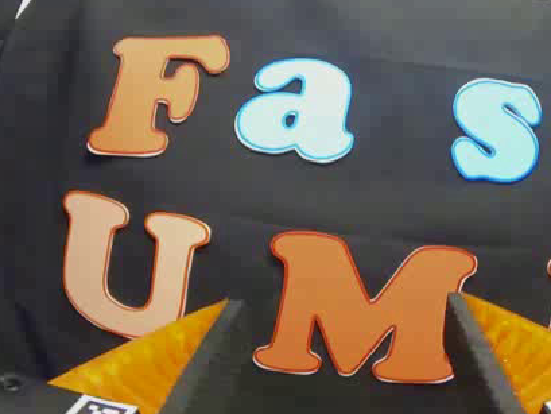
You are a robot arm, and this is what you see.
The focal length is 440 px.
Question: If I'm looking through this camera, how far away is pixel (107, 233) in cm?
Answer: Approx. 70.1 centimetres

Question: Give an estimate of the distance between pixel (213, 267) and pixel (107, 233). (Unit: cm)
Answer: Approx. 19.7 centimetres

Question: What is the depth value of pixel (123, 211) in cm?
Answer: Approx. 69.5 centimetres

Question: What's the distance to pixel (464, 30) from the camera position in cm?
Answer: Approx. 62.9 centimetres

